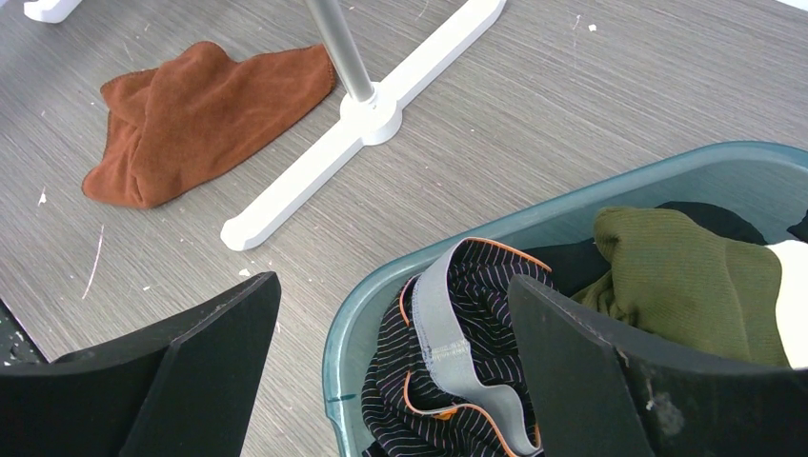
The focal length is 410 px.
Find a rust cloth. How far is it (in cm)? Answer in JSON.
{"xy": [200, 109], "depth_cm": 41.1}
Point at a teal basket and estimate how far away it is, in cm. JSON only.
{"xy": [744, 176], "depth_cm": 27.0}
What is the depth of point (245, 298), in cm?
11.8
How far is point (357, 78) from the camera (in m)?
0.35
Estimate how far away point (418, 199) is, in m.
0.39
